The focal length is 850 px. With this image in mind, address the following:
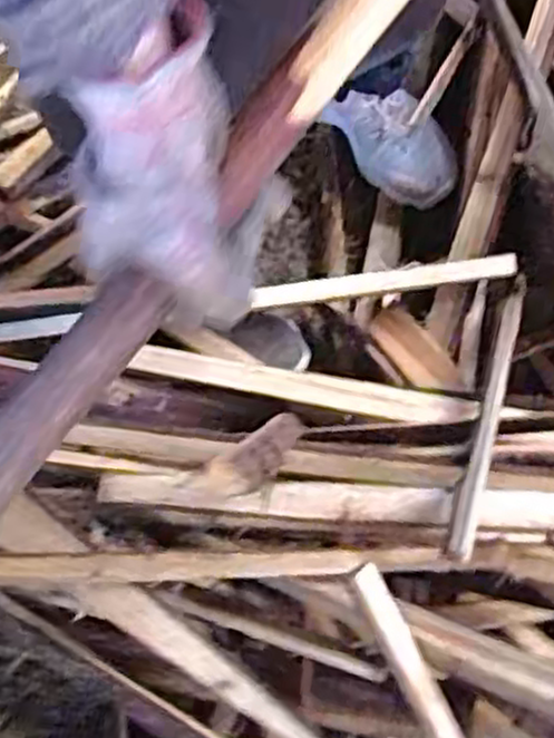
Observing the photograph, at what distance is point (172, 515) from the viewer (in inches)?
28.95

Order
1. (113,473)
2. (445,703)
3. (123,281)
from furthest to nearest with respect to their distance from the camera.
(113,473) > (445,703) > (123,281)

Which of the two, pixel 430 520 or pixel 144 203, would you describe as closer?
pixel 144 203

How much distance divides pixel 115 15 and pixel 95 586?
476mm

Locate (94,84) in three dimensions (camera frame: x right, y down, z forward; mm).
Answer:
(-69, -109, 330)

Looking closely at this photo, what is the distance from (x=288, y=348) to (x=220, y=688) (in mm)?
329

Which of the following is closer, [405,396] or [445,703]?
[445,703]

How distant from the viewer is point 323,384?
0.812 metres

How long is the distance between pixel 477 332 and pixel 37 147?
1.615 feet

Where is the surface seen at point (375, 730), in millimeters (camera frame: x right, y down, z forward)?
(87, 315, 744)

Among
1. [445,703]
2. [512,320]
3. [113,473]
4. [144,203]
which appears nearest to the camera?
[144,203]

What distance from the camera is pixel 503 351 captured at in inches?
30.53

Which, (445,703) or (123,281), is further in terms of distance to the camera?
(445,703)

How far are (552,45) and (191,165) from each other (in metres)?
0.603

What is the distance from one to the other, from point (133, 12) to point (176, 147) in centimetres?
5.2

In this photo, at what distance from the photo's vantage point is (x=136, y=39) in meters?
0.332

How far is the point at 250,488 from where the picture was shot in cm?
72.8

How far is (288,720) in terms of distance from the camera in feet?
2.193

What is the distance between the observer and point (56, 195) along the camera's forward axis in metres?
0.896

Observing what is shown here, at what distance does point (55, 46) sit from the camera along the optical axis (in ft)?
1.048

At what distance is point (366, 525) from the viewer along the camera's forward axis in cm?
68.9

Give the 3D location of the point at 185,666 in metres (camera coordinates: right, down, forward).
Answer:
(-0.069, 0.229, 0.668)

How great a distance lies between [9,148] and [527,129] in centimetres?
52.9
